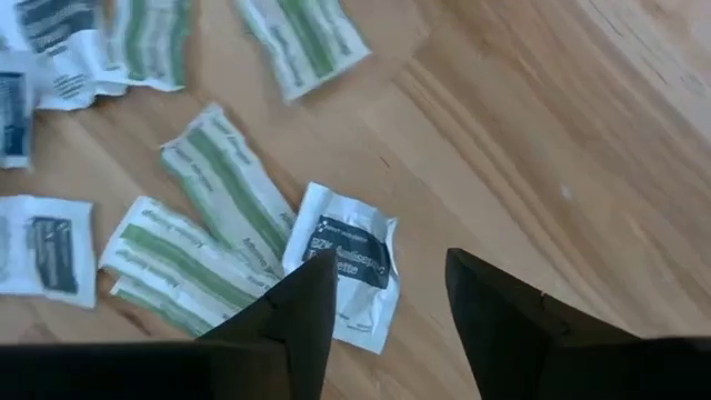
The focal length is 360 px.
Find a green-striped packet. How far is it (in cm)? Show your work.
Location: (208, 157)
Endpoints: (187, 128), (280, 260)
Span in the image = √((280 − 187)² + (260 − 128)²) = 161 px
True span ≈ 6.4 cm
Depth = focal length × true span ÷ span in the image = 360 × 6.4 ÷ 161 = 14.3 cm
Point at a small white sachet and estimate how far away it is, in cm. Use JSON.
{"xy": [48, 267], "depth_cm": 16.4}
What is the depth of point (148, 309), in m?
0.161
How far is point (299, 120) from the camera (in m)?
0.136
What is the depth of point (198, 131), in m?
0.142
